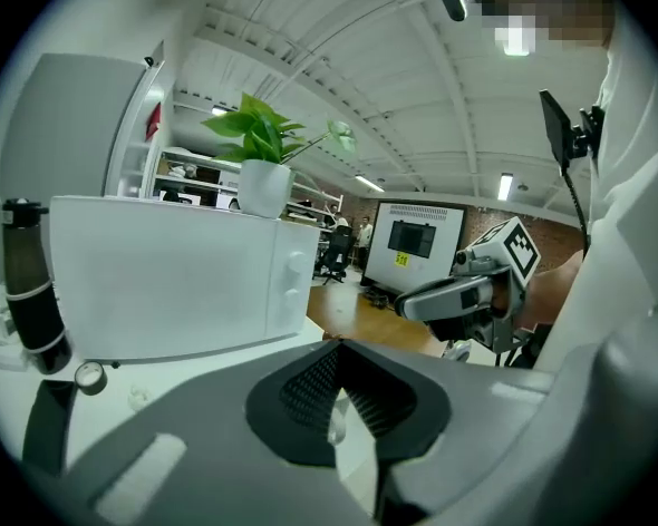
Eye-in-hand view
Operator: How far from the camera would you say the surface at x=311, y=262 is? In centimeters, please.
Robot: ~34.8 cm
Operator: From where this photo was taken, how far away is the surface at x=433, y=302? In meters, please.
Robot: ~0.158 m
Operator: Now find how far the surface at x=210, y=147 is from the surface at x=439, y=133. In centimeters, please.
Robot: ~466.1 cm
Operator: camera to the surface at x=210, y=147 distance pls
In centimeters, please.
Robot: ~295.9 cm
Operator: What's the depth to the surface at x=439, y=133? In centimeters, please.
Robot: ~200.9 cm
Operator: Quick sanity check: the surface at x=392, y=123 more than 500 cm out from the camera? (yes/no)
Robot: No
